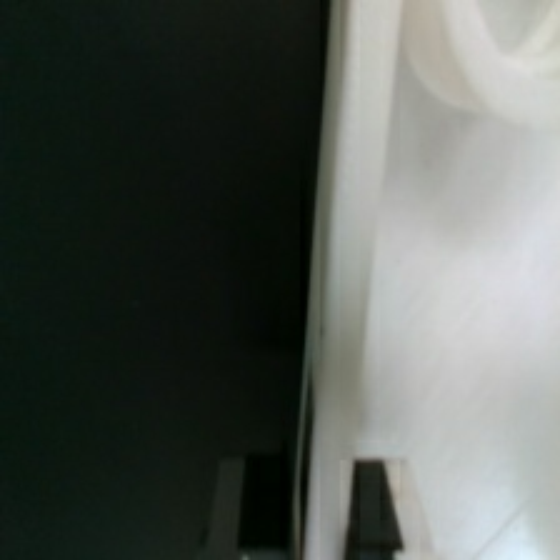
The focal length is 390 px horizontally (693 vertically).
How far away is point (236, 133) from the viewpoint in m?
0.083

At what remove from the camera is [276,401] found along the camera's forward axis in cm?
9.6

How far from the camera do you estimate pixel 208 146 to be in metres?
0.083

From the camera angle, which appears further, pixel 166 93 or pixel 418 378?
pixel 418 378

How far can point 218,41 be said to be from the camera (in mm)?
80

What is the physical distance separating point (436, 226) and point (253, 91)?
49mm

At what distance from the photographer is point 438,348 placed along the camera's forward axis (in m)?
0.103

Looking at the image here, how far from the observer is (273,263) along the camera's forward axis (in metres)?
0.088

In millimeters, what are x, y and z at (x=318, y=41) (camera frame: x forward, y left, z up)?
(82, -7, 27)

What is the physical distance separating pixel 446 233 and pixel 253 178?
0.049 meters

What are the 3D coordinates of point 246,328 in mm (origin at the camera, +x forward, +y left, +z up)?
(90, 9, -7)

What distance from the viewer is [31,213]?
8.7 centimetres

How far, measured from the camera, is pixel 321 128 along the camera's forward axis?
3.61 inches

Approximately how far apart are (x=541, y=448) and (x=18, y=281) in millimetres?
133

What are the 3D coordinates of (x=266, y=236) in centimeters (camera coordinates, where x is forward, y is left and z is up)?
(8.7, 0.4, 0.5)

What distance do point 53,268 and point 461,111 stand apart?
0.096 meters

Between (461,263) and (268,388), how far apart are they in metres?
0.051

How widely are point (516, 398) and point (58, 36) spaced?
0.119m

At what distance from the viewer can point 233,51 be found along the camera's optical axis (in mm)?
80

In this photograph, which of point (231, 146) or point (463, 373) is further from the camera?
point (463, 373)
